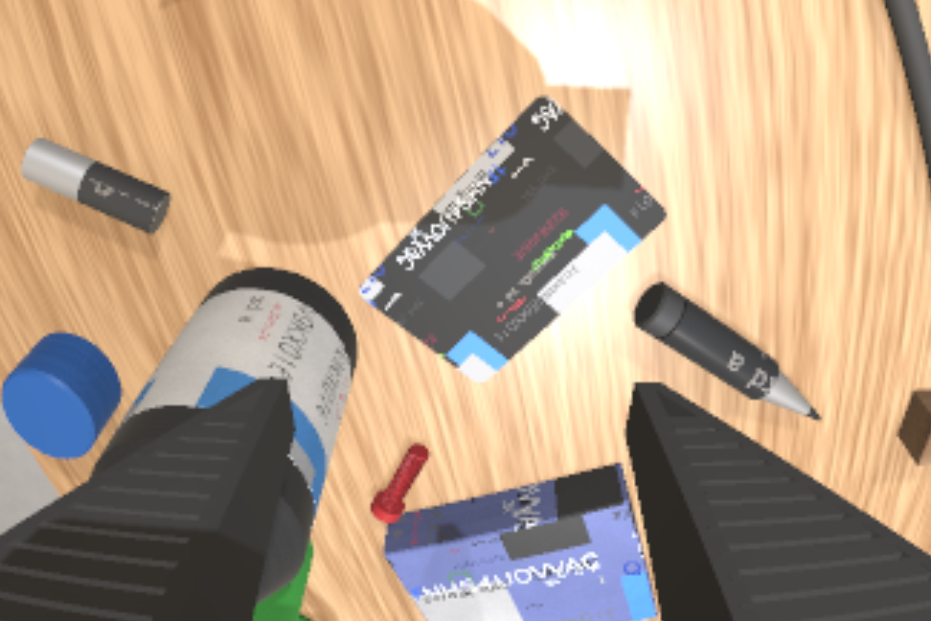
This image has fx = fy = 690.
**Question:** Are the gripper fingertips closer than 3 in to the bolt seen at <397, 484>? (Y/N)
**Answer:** N

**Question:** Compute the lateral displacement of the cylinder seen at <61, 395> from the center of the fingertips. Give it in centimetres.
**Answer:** Left: 14 cm

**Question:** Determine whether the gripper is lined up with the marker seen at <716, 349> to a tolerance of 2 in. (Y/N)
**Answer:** N

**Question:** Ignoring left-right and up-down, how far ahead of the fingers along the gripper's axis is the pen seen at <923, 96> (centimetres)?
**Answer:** About 9 cm

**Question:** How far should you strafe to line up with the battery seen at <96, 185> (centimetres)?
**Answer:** Left: 11 cm

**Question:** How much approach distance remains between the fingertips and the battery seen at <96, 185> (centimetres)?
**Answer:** About 9 cm

